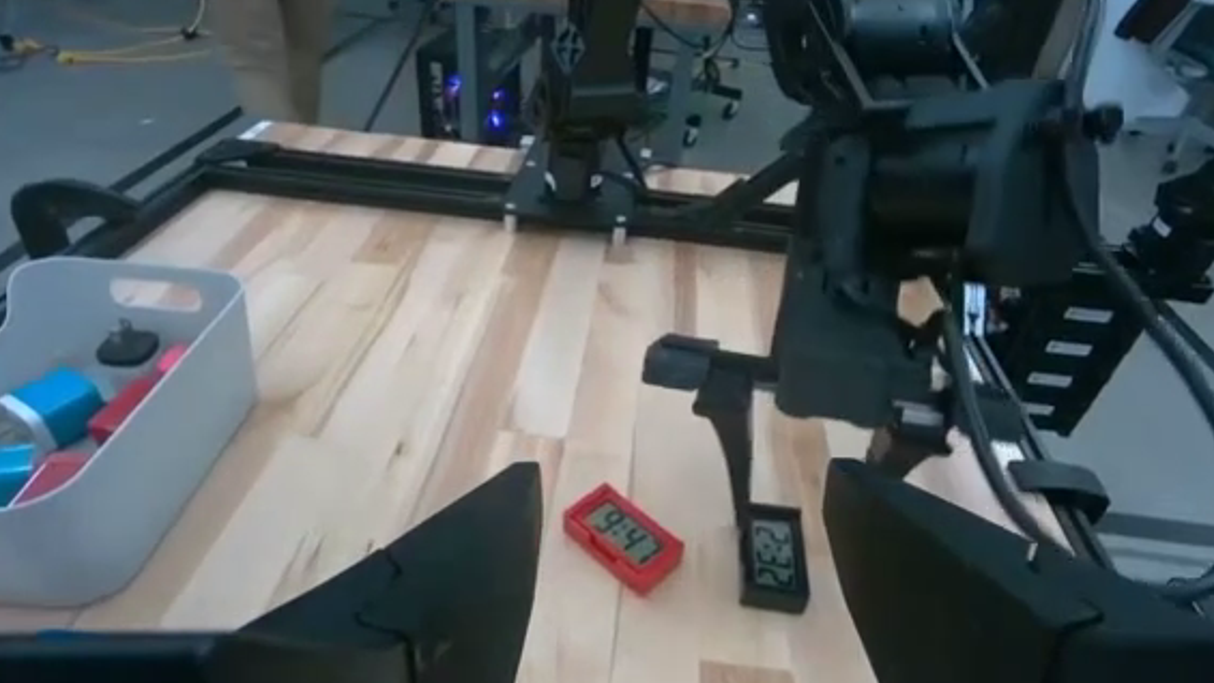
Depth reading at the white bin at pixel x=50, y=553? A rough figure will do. 31cm.
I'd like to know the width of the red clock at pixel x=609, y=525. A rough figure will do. 4cm.
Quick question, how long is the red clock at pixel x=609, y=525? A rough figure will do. 7cm.
